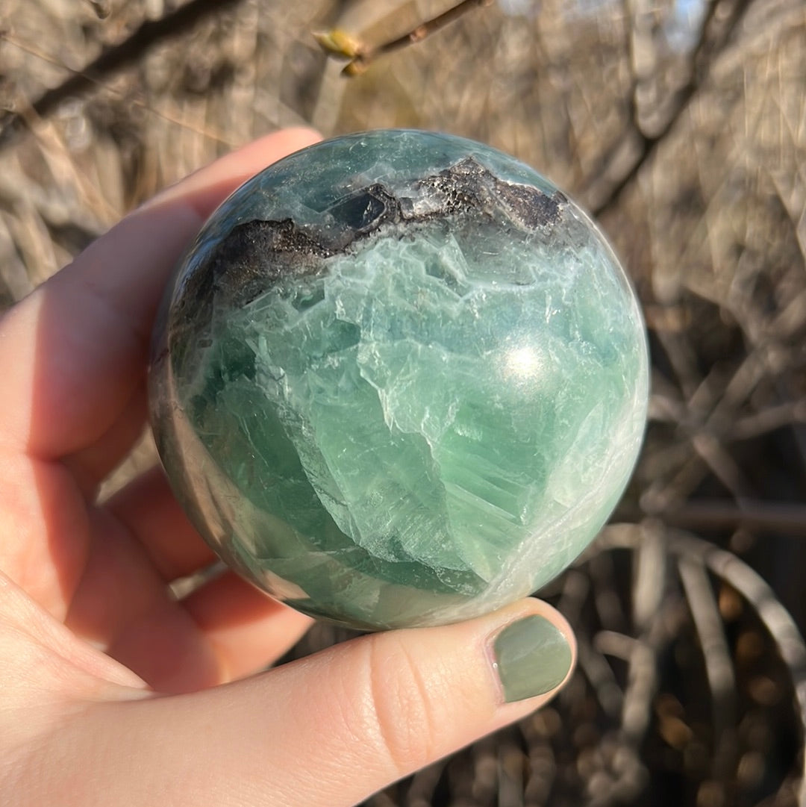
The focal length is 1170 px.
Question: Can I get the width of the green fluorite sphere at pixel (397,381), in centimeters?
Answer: 7.1

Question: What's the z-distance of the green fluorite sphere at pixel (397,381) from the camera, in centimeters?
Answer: 16.0

